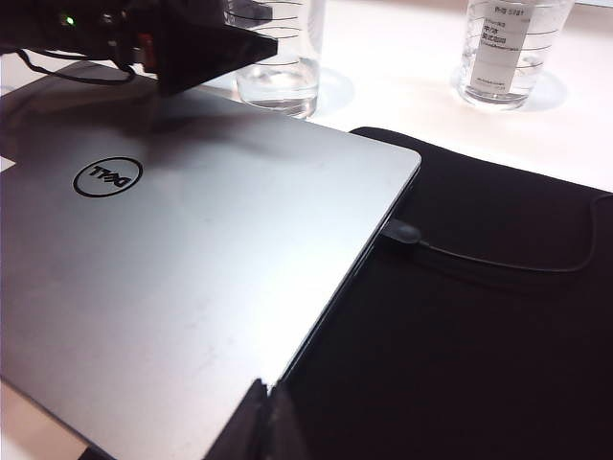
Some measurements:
[request] Which would the camera see as farther away: the point at (x=181, y=71) or the laptop at (x=191, y=278)?
[reply] point at (x=181, y=71)
[request] Who is nearer to the camera, the point at (x=306, y=328) or the point at (x=557, y=204)?
[reply] point at (x=306, y=328)
[request] The point at (x=138, y=285) is how far from the camera? Give it in millimetres. Just the number.
[reply] 205
[request] Find the depth of the point at (x=315, y=171). Give it in millimetres. Just the number.
[reply] 267
[request] What's the 3D distance the point at (x=306, y=328) to the laptop at (x=191, y=278)? Give it in millimetres. Just the number.
[reply] 61
[request] depth check: the point at (x=206, y=64) vs the point at (x=581, y=432), which is farther
[reply] point at (x=206, y=64)
[request] How far is the point at (x=138, y=285) located from the point at (x=181, y=71)? Give it in millimetres. Just the number.
[reply] 152
[request] From the point at (x=557, y=204), how far is the point at (x=206, y=64)? Give it in millimetres. Just the number.
[reply] 241
